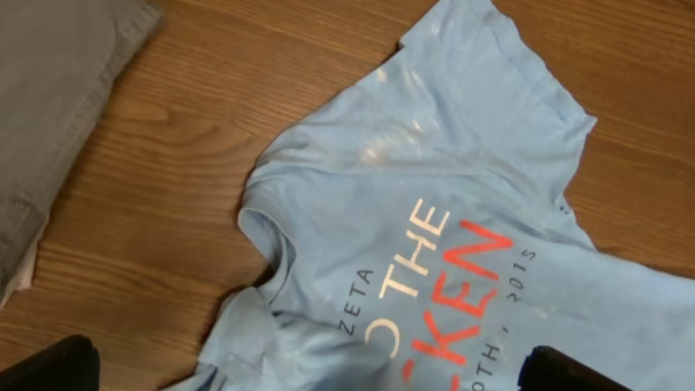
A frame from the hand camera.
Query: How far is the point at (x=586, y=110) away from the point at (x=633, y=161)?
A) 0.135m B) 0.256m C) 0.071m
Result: C
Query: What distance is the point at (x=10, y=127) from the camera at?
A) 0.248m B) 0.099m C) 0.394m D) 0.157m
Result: A
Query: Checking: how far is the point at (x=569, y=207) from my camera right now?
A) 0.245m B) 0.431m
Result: B
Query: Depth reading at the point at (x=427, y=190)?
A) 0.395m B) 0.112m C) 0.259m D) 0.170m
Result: A
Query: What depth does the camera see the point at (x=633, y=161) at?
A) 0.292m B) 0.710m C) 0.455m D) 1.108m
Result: C
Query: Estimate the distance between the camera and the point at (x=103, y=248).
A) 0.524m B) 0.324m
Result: B
